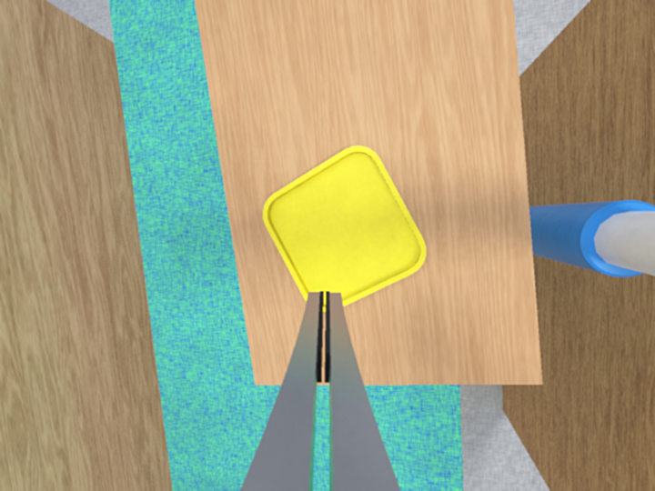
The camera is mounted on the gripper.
The distance from the tray seen at (345, 227) to point (439, 345) is 21.5 cm.
Of the tray seen at (345, 227) and point (634, 136), nearest the camera position is the tray seen at (345, 227).
Taking depth into account, point (382, 213) and point (634, 136) are 51.7 cm apart.
The depth of point (439, 345) is 40.5 cm.
